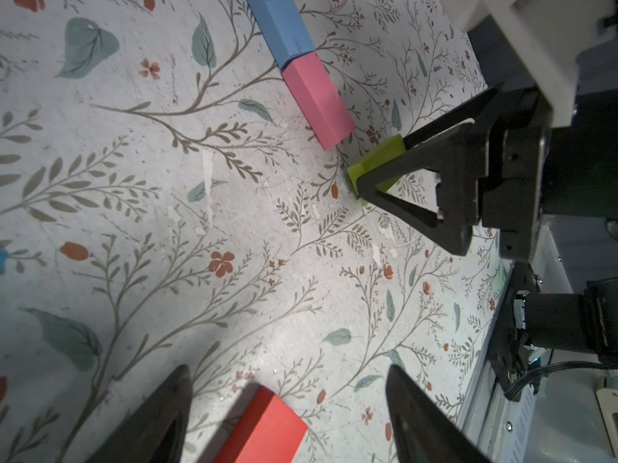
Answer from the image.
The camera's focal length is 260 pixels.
Q: camera to the red block near column 262, row 430 distance pls
Answer in mm.
A: 123 millimeters.
Q: What depth would a depth sensor at the camera report for the surface at column 546, row 93? Answer in mm.
A: 130 millimeters.
Q: Compute the depth of the surface at column 409, row 315 in camera coordinates. Answer in mm.
A: 235 millimeters.
Q: Roughly how far is the surface at column 546, row 93 from the surface at column 541, row 404 in the actual scene? Answer in mm.
A: 432 millimeters.
Q: Taking depth into account, what's the distance between the red block near column 262, row 430 and the surface at column 409, row 315? Answer in mm.
A: 158 millimeters.
Q: Which is farther from the spot the photo was taken from, the surface at column 148, row 170 or the surface at column 541, row 404?
A: The surface at column 541, row 404.
Q: Could you estimate how far the surface at column 509, row 416 is from the camera? Answer in mm.
A: 318 millimeters.
